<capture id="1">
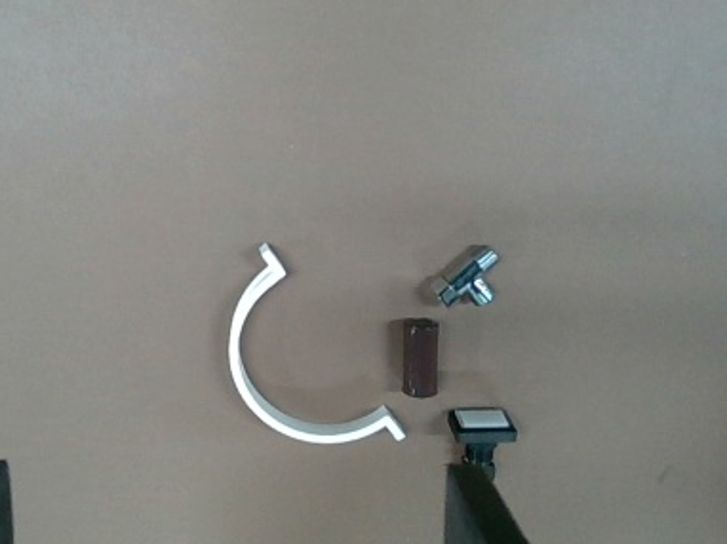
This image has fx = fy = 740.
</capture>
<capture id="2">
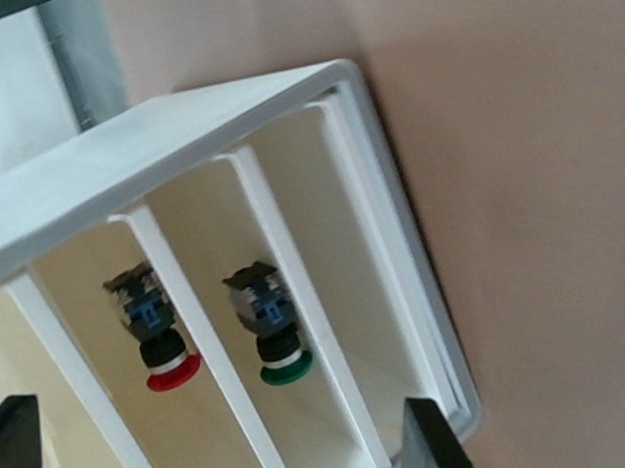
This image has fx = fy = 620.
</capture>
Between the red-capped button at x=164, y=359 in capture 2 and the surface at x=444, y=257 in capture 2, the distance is 19 cm.
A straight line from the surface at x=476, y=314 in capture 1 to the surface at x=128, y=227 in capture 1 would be 30 cm long.
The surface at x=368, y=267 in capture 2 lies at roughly 43 cm from the camera.
